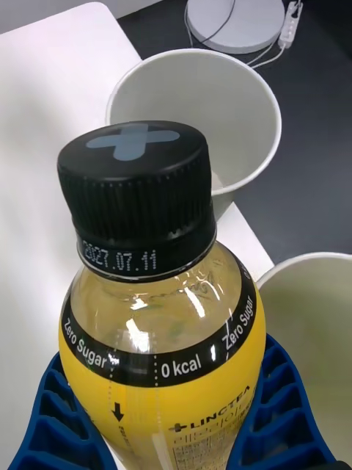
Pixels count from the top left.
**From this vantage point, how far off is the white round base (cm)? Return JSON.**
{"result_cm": 160.6}

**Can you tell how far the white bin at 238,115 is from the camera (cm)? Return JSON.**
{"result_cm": 42.1}

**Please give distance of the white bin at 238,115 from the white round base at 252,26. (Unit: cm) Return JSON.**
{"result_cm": 159.7}

